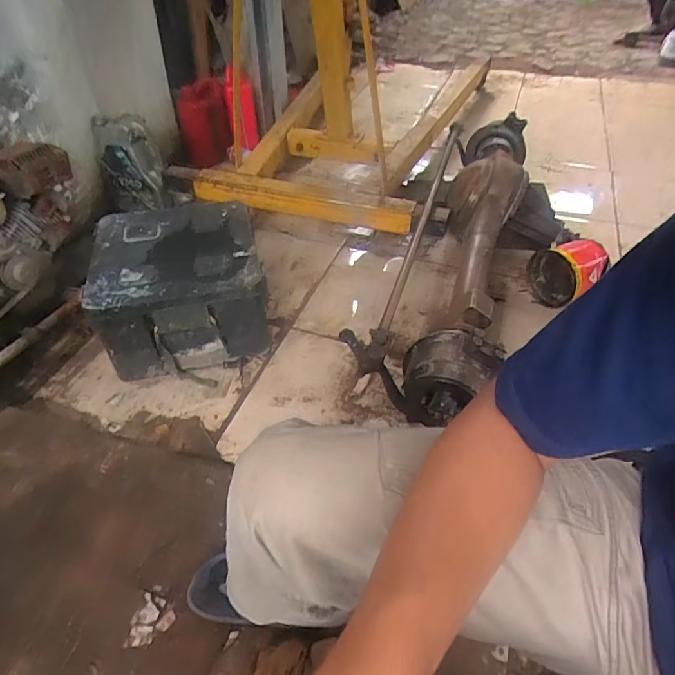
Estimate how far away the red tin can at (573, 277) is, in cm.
124.9
